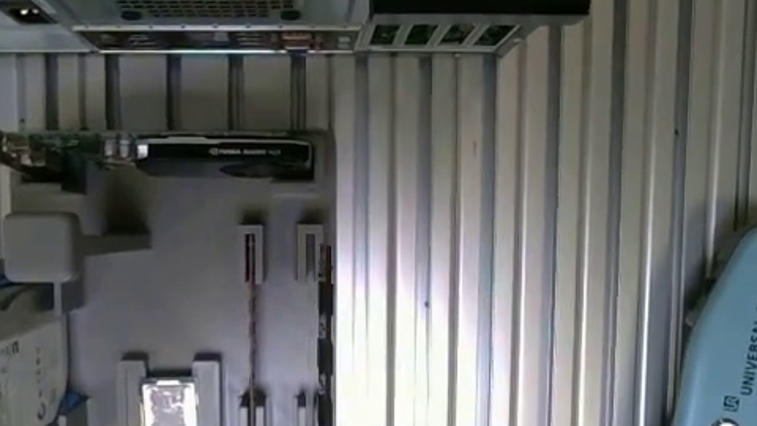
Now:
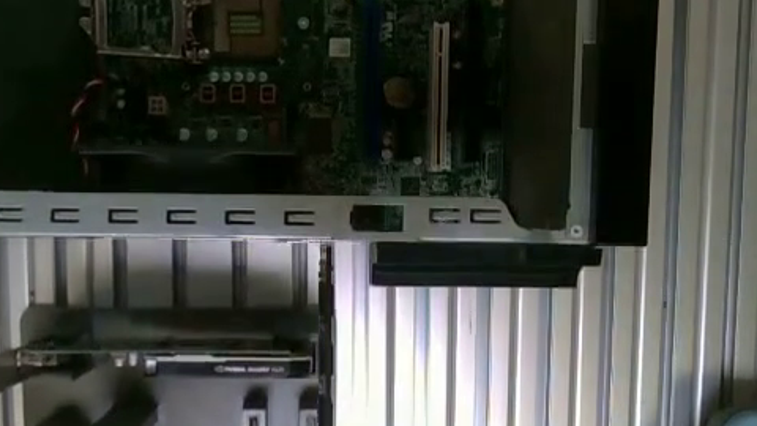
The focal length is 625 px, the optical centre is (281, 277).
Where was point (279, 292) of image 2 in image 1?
[277, 117]
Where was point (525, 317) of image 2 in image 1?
[532, 139]
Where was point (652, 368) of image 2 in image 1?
[663, 194]
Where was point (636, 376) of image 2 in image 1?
[647, 202]
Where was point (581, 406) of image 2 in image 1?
[590, 233]
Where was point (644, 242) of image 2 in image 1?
out of view
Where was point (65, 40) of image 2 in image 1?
out of view
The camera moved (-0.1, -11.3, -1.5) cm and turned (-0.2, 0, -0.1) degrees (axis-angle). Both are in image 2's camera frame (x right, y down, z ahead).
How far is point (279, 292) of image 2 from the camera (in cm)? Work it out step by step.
In image 1: (277, 117)
Lens distortion: small
With the camera's turn undone = (277, 117) rotated by (0.2, 0, 0.1) degrees = (277, 115)
Shift in y = 115 - 292 = -177 px
Pixels from centre = 115 - 277 = -162 px
Depth = (focal length * move down - pixels from centre * move ahead) / shift = (625 * (-11.3) - (-162) * (-1.5)) / (-177) = (-7062.5 - 243) / (-177) = -7305.5 / (-177) = 41.3 cm
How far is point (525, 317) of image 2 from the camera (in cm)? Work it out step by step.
In image 1: (532, 139)
Lens distortion: small
With the camera's turn undone = (532, 139) rotated by (0.2, 0, 0.1) degrees = (532, 137)
Shift in y = 137 - 317 = -180 px
Pixels from centre = 137 - 277 = -140 px
Depth = (focal length * move down - pixels from centre * move ahead) / shift = (625 * (-11.3) - (-140) * (-1.5)) / (-180) = (-7062.5 - 210) / (-180) = -7272.5 / (-180) = 40.4 cm
